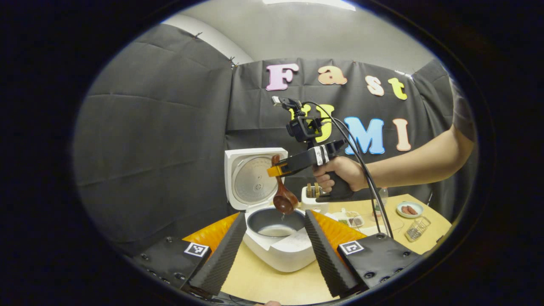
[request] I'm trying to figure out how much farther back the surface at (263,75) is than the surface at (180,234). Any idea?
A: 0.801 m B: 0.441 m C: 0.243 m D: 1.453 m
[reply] B
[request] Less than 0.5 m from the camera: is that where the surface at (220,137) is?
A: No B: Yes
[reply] A
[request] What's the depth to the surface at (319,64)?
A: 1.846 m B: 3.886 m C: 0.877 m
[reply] C
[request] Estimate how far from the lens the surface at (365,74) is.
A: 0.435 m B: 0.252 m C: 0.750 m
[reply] C
